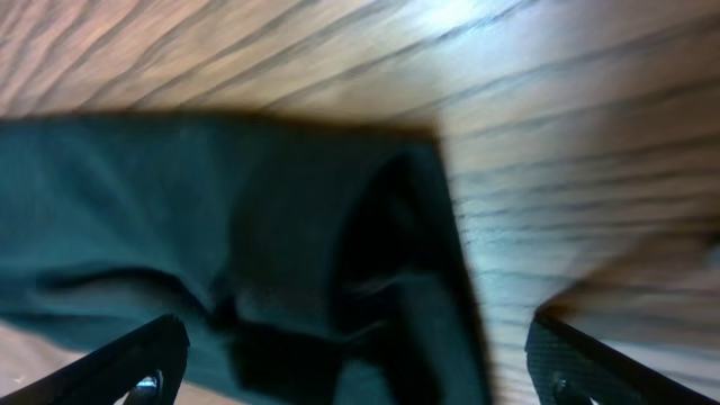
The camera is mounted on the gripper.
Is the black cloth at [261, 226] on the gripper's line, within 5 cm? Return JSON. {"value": true}
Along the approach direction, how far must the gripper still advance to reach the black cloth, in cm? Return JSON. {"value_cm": 3.3}
